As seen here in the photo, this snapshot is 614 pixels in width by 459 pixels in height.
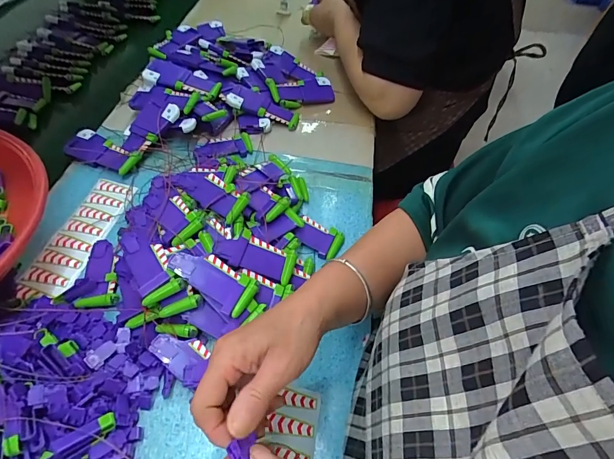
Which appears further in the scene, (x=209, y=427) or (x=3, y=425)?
(x=3, y=425)

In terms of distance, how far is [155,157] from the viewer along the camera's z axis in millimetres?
543

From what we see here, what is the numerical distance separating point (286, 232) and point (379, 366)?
0.224 metres

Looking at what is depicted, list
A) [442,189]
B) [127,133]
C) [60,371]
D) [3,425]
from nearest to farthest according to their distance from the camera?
1. [3,425]
2. [60,371]
3. [442,189]
4. [127,133]

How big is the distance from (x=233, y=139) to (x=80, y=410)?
1.355 feet

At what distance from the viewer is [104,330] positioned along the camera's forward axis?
0.369 metres

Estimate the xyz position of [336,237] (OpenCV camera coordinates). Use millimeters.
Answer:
(38, 10, 482)

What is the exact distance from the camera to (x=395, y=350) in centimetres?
26.1

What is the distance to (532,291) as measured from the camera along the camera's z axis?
200 millimetres

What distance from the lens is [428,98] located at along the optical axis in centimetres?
70.2

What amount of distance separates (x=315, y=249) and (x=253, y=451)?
26.2 centimetres

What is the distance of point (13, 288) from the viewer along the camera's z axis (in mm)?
406

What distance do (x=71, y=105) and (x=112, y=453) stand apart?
59.1 cm

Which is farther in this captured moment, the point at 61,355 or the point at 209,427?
the point at 61,355

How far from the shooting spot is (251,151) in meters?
0.589

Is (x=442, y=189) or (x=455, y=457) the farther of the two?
(x=442, y=189)

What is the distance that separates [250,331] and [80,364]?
18.3 cm

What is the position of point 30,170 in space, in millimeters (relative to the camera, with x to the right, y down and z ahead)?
(-305, -65, 410)

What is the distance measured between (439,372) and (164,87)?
577 millimetres

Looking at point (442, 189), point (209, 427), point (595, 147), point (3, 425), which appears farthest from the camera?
point (442, 189)

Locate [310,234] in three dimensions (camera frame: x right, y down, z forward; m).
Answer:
(0.004, 0.006, 0.480)

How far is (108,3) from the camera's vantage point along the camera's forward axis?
2.787ft

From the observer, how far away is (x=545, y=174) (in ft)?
0.778
